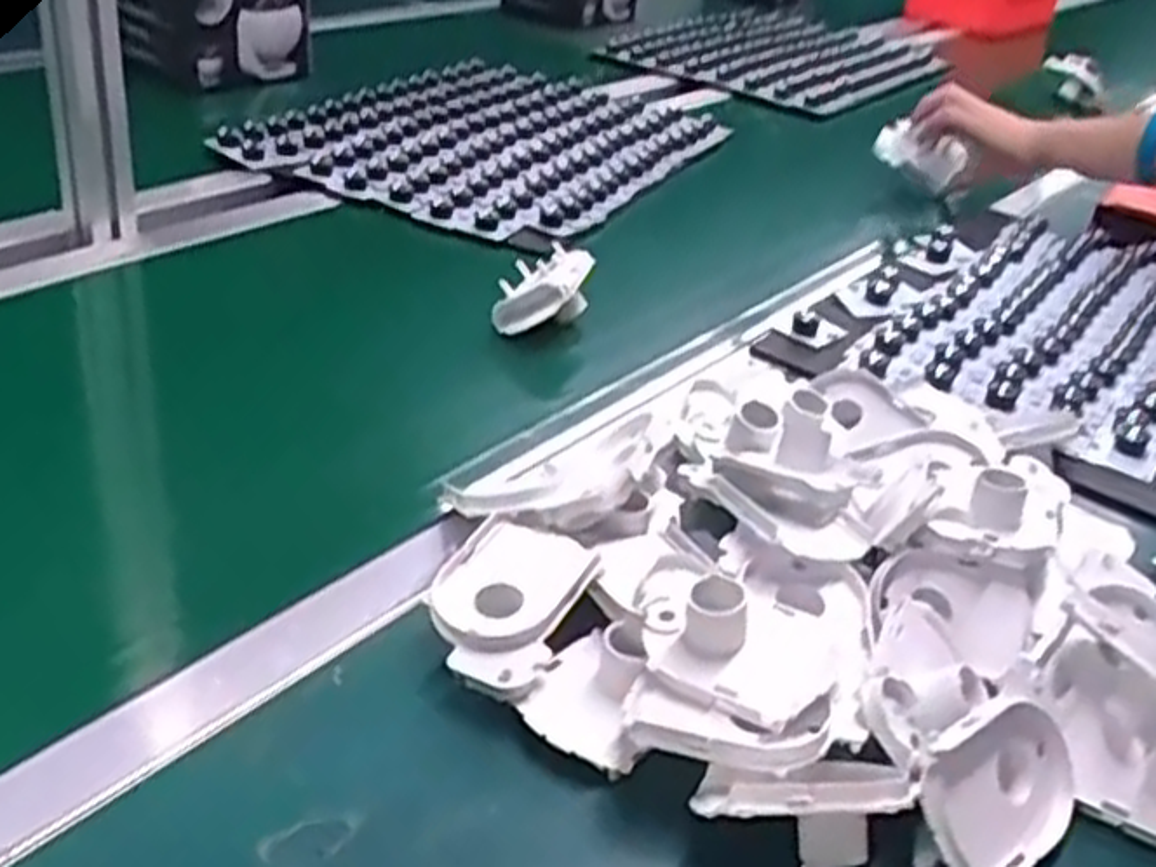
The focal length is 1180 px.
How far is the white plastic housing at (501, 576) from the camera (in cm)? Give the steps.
Opposite edges: (551, 531), (462, 647)
Actual span ~ 7.2 cm
Span in pixels = sqrt((551 - 462)**2 + (647 - 531)**2) = 146 px
Distance from the camera = focal length * actual span / span in pixels = 1180 * 7.2 / 146 = 58.2 cm
